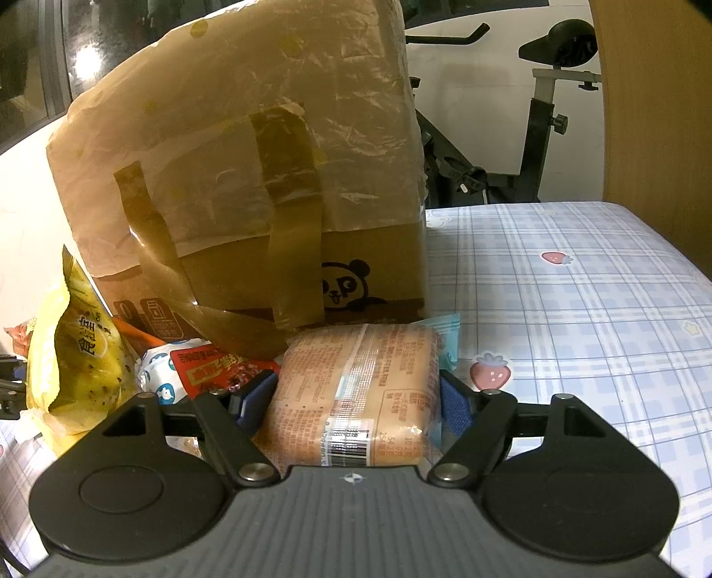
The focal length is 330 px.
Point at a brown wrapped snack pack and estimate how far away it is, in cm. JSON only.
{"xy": [356, 378], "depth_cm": 11.9}
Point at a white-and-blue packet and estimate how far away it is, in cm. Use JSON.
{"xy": [155, 378], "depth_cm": 18.5}
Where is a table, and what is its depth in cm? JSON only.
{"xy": [579, 311], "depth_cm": 20.8}
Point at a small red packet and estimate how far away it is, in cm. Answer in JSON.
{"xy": [213, 369], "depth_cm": 19.6}
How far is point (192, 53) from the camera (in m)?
0.123
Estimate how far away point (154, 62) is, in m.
0.126
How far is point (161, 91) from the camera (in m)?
0.136
